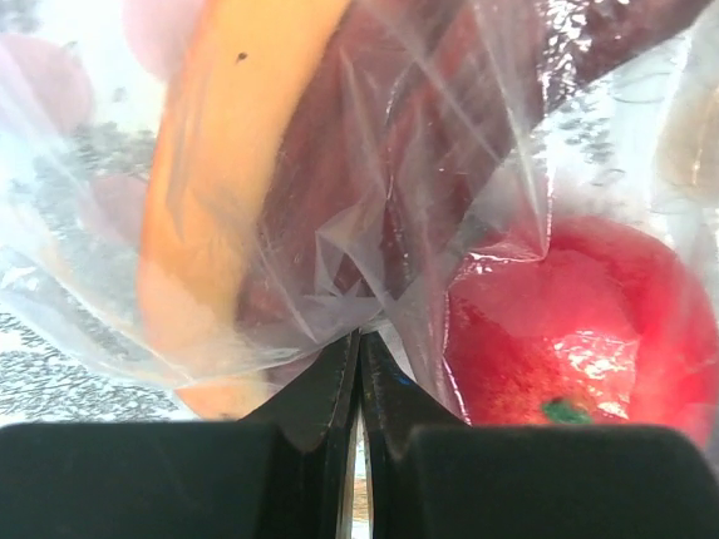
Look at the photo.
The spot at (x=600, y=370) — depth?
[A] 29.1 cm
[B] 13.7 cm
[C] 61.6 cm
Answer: B
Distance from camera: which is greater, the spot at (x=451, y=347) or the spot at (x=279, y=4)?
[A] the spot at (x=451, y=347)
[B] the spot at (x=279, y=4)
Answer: A
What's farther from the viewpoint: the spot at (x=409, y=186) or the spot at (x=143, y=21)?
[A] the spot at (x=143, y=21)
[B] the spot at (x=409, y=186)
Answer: B
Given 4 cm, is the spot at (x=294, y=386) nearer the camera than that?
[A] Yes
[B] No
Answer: B
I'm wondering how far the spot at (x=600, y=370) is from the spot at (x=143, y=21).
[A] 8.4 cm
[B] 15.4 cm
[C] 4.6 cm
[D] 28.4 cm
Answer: B
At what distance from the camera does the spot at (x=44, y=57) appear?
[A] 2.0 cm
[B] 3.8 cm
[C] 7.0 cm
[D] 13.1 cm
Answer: D
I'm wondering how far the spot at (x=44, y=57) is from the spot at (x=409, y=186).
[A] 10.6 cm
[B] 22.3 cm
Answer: A
